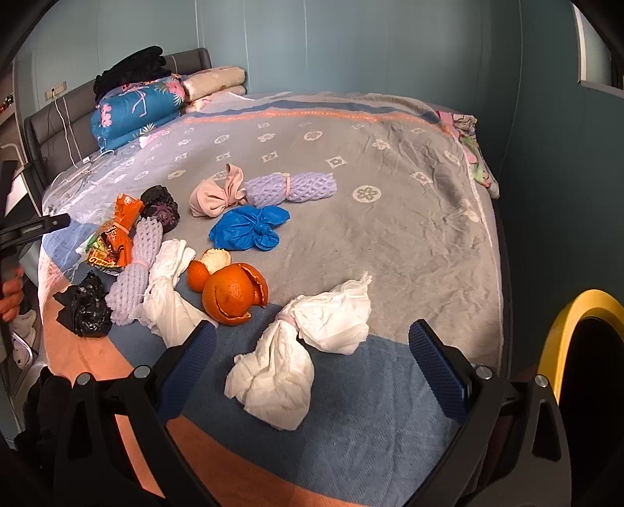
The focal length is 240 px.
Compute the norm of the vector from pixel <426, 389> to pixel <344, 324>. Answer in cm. 8.3
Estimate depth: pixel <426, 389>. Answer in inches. 5.6
